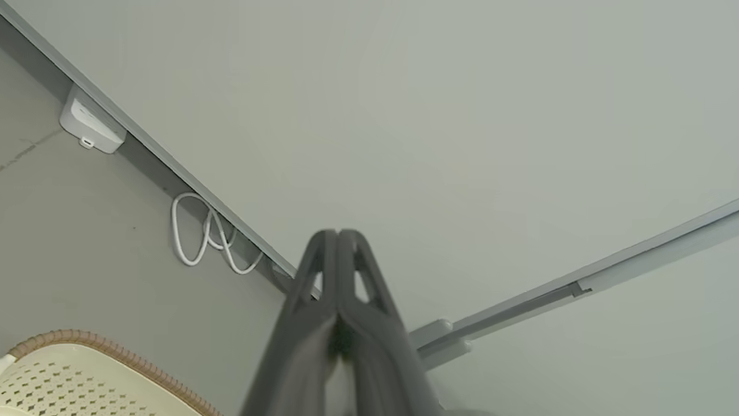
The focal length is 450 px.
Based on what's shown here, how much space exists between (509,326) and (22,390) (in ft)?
2.687

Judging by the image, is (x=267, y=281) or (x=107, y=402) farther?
(x=267, y=281)

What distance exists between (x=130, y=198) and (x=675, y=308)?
1020mm

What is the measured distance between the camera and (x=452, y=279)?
864 mm

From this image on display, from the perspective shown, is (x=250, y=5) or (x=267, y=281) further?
(x=267, y=281)

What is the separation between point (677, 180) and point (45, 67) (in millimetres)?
1030

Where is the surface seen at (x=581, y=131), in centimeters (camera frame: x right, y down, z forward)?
(31.6, -11.4, 68.6)

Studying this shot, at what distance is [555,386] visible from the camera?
1.046 metres

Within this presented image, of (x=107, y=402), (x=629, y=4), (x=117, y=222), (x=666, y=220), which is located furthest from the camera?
(x=666, y=220)

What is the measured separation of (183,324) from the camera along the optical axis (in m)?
0.678

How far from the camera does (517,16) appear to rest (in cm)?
59.5

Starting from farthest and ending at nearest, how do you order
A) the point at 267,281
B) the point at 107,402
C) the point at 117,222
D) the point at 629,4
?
the point at 267,281 > the point at 117,222 > the point at 629,4 > the point at 107,402

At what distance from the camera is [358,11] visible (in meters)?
0.594

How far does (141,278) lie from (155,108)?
259 mm

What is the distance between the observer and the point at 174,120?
0.687 metres

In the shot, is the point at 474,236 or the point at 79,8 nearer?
the point at 79,8

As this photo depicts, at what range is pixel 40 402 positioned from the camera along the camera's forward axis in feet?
1.409

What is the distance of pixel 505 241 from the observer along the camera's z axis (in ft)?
2.660

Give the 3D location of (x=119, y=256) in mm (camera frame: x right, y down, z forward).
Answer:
(-365, 71, 640)

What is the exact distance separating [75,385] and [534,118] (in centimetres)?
66.5

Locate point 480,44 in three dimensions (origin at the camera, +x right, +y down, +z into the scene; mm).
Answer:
(150, -221, 617)

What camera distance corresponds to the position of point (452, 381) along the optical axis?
105.4 centimetres

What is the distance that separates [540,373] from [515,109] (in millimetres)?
647
